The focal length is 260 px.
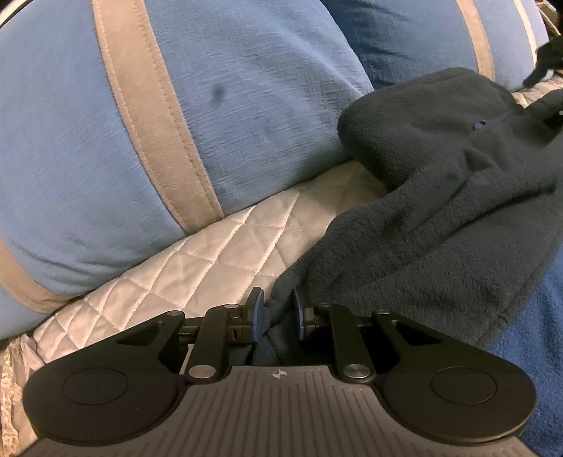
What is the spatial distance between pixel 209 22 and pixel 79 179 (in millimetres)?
186

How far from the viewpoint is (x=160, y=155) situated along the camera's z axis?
0.197m

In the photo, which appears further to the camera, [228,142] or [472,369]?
[228,142]

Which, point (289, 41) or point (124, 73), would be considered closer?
point (124, 73)

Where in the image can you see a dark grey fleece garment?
(440,218)

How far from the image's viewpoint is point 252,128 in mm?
215

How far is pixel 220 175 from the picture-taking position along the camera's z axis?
0.730 ft

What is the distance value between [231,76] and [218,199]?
0.376ft

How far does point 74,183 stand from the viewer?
17.5cm

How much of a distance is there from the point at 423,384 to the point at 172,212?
22.6cm

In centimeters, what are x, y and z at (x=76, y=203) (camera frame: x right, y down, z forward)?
(-18.5, -2.8, 18.1)

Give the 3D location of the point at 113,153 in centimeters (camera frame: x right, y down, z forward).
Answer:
(-14.3, -6.9, 18.2)

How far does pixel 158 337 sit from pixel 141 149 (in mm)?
176

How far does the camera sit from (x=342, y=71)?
227 millimetres

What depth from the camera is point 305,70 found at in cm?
21.5

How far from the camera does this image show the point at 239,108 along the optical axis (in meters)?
0.207

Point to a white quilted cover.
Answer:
(197, 260)

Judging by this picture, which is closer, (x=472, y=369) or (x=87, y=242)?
(x=472, y=369)

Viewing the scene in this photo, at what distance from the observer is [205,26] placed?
0.177m
